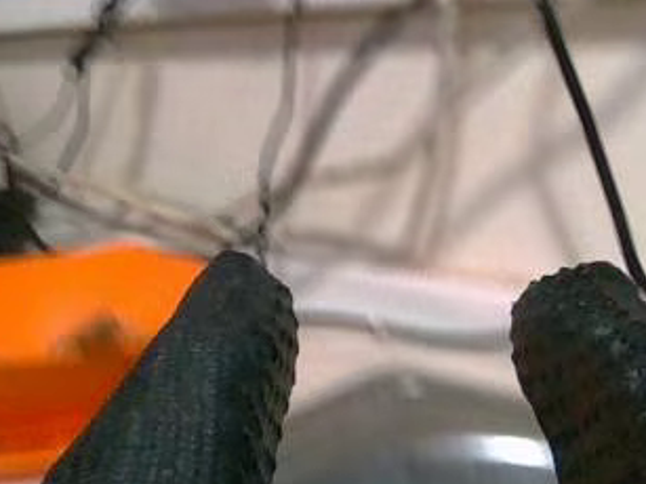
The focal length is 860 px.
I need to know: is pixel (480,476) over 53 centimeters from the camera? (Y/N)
N
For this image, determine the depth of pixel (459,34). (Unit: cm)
48.3
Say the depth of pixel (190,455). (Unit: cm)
6.6
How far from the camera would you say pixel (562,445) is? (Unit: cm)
8.4
